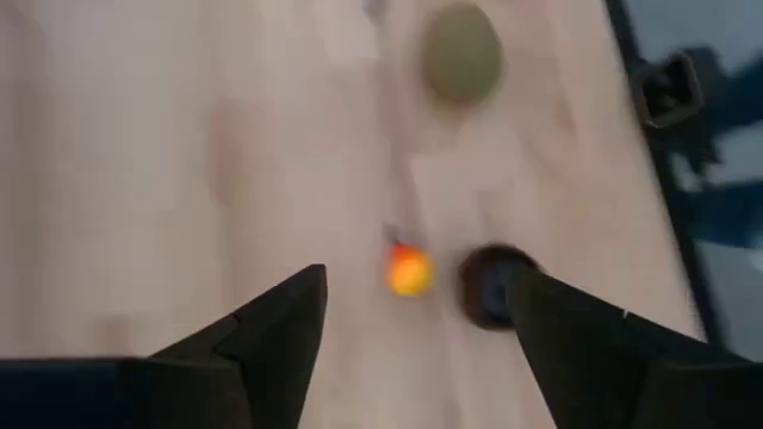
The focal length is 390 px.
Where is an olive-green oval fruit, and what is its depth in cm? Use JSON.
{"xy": [461, 53], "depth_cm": 26.6}
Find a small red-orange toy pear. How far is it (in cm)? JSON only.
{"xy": [411, 267], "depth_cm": 25.1}
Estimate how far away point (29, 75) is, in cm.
27.5
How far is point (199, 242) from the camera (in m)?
0.268
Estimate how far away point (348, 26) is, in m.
0.307
